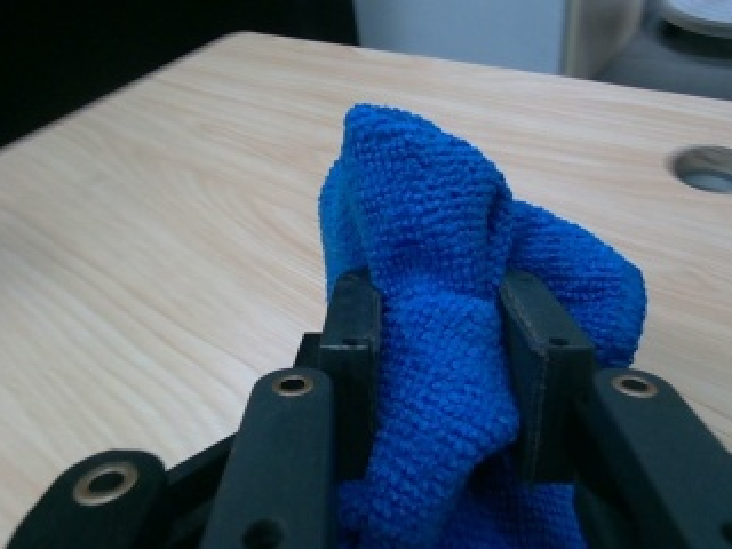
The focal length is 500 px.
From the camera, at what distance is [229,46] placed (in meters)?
0.590

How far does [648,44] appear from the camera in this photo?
162.5cm

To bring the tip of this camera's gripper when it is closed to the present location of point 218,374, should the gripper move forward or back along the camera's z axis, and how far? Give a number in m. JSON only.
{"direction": "forward", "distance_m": 0.133}

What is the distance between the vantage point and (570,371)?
0.071 meters

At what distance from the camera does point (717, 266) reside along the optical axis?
23.3cm

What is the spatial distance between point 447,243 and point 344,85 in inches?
15.85

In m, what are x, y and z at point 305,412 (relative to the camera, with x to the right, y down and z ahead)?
(-0.008, 0.017, 0.063)

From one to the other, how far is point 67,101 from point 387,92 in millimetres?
749

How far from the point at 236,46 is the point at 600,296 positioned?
0.586 meters

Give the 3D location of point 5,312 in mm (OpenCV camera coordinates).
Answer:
(-218, 23, 311)

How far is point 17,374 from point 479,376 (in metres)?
0.281

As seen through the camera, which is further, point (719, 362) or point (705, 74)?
point (705, 74)

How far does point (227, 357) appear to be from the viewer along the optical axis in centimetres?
25.1

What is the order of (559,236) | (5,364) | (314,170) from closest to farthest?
1. (559,236)
2. (5,364)
3. (314,170)

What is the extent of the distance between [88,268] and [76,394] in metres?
0.103

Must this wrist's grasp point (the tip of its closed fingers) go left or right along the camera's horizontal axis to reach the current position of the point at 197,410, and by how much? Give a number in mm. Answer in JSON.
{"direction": "left", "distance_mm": 91}

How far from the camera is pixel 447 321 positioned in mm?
87

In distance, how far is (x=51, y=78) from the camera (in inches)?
34.64

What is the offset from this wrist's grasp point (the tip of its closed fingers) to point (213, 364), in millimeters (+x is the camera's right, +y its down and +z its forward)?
(-89, 38, 138)

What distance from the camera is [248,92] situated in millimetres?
483

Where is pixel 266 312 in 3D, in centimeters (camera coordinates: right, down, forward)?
(-5.3, 2.0, 26.8)

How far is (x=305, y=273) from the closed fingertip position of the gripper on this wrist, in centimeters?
18.0

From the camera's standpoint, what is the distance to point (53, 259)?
34.2 centimetres

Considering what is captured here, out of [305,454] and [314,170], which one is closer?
[305,454]

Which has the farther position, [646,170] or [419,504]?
[646,170]

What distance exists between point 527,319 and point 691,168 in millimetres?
279

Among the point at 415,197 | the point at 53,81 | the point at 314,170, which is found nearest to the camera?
the point at 415,197
